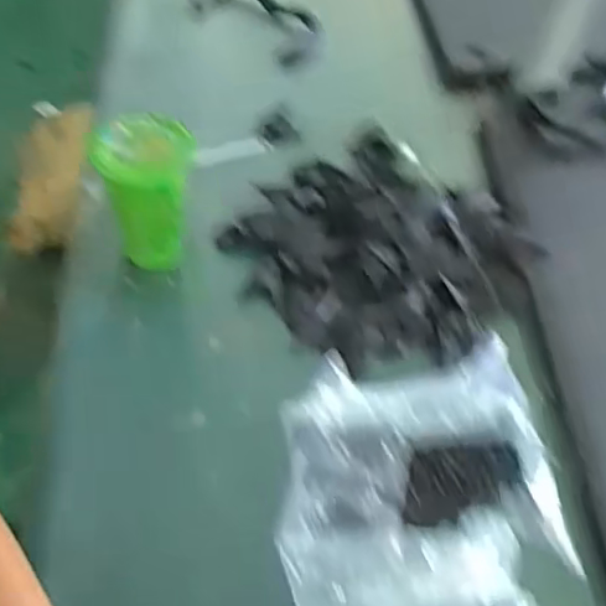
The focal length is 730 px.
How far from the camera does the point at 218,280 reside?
0.687m

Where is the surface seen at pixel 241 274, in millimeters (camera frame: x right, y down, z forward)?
(-59, -27, 689)

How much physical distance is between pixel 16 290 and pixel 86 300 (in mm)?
817

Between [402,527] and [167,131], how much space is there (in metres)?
0.373

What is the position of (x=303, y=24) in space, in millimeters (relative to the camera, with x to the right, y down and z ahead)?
(0, -361, 944)

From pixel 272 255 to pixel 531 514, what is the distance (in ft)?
1.042

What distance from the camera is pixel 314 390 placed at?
0.607 meters

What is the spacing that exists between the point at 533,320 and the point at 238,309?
0.276 metres

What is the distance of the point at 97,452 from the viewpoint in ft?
2.003

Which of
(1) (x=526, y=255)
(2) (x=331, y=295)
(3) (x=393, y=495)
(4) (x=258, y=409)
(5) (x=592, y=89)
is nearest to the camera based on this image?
(3) (x=393, y=495)

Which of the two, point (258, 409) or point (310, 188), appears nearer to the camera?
point (258, 409)

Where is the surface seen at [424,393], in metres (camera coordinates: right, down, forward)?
(0.099, 0.074, 0.596)

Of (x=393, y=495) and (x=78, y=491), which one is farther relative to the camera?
(x=78, y=491)

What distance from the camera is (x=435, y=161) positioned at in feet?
2.930

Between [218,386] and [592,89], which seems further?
[592,89]

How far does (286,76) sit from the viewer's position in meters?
0.921

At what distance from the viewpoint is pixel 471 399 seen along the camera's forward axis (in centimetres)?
58.8

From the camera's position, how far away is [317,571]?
507 millimetres

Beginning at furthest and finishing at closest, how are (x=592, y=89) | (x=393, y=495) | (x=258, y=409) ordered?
(x=592, y=89)
(x=258, y=409)
(x=393, y=495)

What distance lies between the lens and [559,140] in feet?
2.704

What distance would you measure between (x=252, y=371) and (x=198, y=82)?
0.475m

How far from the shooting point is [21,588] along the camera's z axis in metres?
0.392

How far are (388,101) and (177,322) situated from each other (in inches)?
16.68
